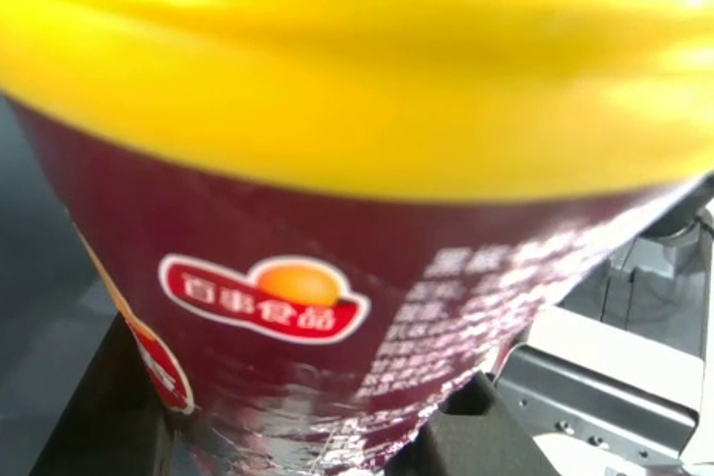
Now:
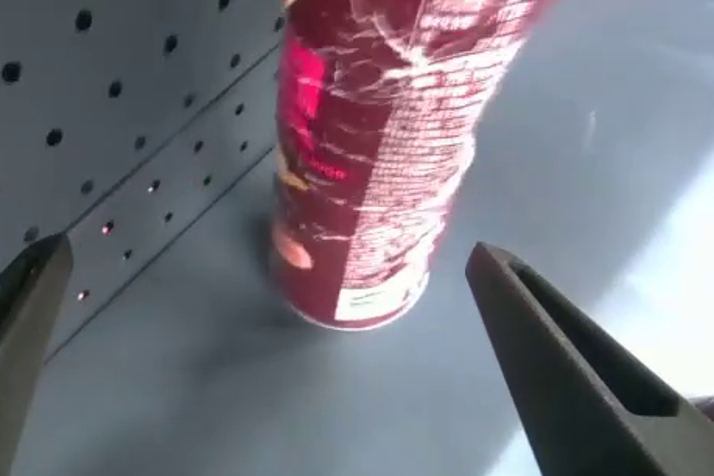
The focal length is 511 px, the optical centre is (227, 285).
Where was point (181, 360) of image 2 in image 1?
out of view
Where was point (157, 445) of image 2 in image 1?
out of view
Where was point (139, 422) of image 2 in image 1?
out of view
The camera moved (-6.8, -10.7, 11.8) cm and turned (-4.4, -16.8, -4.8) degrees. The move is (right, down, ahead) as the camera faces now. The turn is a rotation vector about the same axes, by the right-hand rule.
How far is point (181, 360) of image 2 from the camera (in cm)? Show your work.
Same point in image 1: out of view, so can't triangulate
Depth by eye ≈ 22.2 cm
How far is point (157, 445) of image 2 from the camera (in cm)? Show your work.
Same point in image 1: out of view, so can't triangulate
Depth by eye ≈ 20.9 cm
